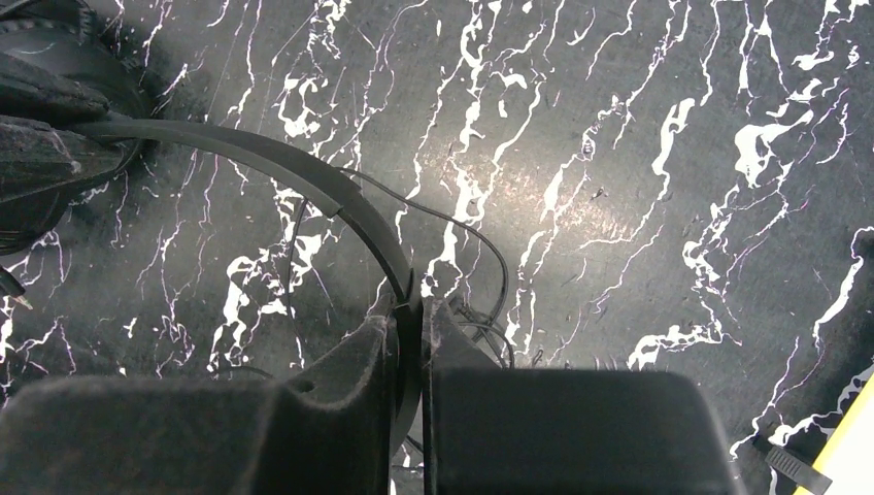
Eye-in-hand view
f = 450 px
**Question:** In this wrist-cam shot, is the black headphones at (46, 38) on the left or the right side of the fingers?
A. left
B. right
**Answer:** A. left

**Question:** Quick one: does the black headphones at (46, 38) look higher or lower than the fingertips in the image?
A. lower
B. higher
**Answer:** B. higher

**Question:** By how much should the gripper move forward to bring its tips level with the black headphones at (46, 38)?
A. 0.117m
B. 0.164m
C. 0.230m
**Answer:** B. 0.164m

